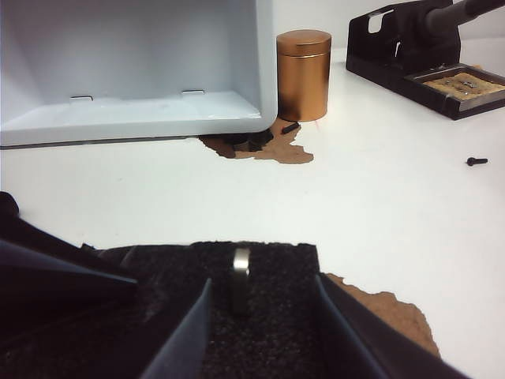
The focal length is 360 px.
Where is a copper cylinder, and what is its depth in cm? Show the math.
Position in the image: (302, 49)
Endpoints: (304, 30), (304, 121)
Size in pixels = 121 - 30 = 91 px
Actual size: about 7.2 cm
Depth = focal length * actual size / size in pixels = 360 * 7.2 / 91 = 28.5 cm
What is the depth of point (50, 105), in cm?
31.3
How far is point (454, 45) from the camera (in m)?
0.335
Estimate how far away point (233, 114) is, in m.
0.278
